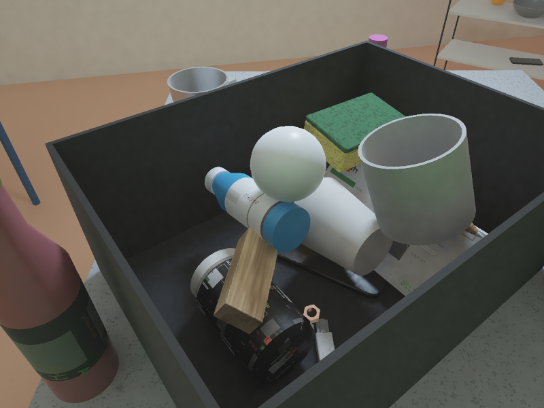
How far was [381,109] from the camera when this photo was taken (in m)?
0.48

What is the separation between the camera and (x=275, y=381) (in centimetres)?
36.1

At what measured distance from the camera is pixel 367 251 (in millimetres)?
385

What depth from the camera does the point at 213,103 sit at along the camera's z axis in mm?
441

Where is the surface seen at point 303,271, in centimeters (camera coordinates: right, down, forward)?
(3.5, 7.6, 46.5)

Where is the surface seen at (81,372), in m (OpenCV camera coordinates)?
(-0.155, 0.137, 0.338)

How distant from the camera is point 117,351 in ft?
1.31

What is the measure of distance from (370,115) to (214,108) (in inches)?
6.93

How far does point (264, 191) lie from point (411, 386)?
21.5cm

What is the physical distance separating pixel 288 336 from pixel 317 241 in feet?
0.34

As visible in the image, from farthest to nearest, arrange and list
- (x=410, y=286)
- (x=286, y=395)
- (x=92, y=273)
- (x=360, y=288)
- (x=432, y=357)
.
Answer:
(x=92, y=273) > (x=360, y=288) > (x=410, y=286) > (x=432, y=357) > (x=286, y=395)

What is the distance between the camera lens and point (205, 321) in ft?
1.37

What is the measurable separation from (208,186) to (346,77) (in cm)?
24.2

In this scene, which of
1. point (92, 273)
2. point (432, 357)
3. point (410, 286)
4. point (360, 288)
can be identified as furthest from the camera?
point (92, 273)

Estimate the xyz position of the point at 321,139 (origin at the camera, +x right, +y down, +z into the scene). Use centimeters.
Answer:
(5.4, -7.0, 45.1)

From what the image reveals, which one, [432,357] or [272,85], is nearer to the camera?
[432,357]

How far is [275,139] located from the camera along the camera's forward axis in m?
0.34

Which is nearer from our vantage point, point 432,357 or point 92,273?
point 432,357

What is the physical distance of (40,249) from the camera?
0.28m

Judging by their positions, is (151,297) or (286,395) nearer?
(286,395)

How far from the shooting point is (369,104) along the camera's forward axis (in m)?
0.49

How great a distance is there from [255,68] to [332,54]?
90.00 inches

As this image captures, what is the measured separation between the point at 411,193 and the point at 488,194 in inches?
8.68
